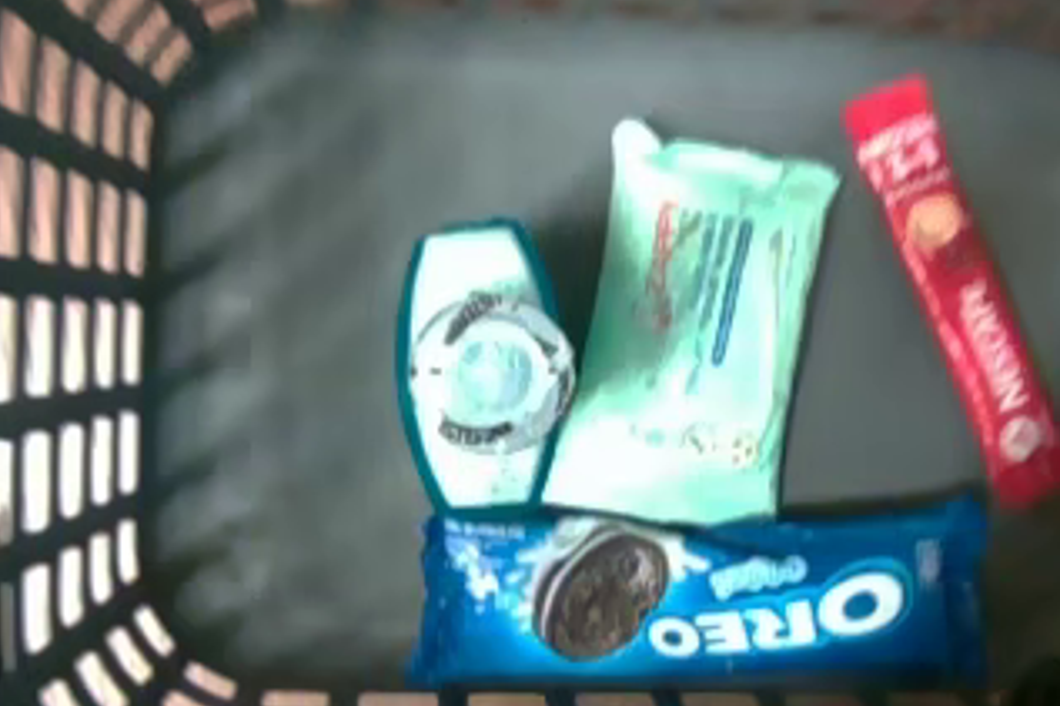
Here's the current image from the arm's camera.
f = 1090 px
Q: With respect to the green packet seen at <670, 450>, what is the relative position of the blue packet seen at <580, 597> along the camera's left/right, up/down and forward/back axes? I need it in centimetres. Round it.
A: 3 centimeters left, 5 centimeters down, 1 centimeter back
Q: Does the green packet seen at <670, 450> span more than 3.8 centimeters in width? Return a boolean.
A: True
